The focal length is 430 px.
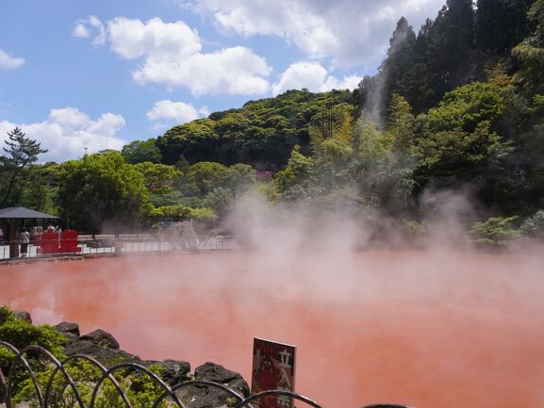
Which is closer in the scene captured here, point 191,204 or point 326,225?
point 326,225

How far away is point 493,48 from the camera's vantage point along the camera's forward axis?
113 ft

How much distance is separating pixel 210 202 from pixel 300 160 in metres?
7.31

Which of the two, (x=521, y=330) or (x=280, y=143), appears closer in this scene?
(x=521, y=330)

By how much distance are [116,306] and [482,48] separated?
35857 mm

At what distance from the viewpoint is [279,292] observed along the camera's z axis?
10429mm

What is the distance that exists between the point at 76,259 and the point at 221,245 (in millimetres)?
8210

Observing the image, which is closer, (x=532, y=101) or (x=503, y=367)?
(x=503, y=367)

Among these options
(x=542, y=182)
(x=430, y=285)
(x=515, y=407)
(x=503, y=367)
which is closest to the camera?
(x=515, y=407)

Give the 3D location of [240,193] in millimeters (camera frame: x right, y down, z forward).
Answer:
(-2205, -737, 30657)

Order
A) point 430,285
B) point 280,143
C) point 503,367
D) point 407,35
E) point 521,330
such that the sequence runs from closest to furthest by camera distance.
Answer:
point 503,367
point 521,330
point 430,285
point 407,35
point 280,143

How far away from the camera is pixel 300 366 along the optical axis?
5593mm

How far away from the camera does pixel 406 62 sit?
126ft

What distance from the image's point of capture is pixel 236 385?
15.0 ft

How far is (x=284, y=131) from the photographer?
52.6 meters

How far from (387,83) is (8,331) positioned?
3824cm

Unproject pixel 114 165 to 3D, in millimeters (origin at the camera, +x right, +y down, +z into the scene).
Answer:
(-9939, -2442, 27480)

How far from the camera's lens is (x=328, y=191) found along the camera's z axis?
1003 inches

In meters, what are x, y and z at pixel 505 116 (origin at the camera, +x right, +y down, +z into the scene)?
(12.82, -4.81, 23.21)

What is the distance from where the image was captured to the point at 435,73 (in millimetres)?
36042

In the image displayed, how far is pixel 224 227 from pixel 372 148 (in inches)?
445

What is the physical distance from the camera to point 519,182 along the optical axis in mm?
21232

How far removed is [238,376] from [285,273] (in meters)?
9.02
